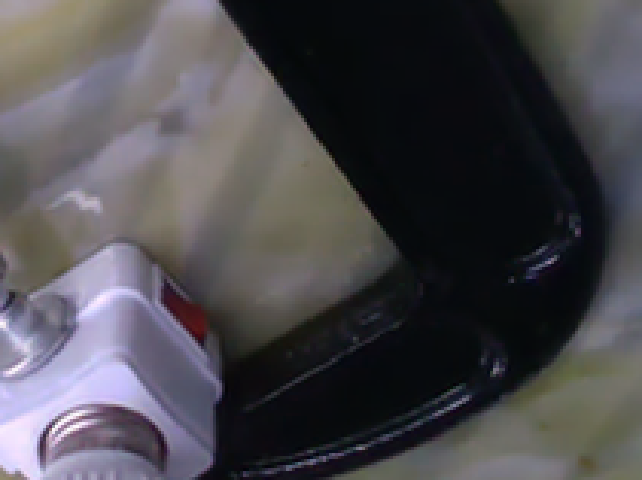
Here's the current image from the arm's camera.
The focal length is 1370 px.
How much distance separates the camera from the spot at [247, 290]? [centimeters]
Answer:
33.2 centimeters
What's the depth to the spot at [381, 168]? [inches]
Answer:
11.9 inches
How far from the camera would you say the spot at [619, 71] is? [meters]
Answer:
0.310 meters
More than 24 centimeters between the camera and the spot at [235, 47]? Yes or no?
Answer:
Yes
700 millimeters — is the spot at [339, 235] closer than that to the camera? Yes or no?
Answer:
Yes
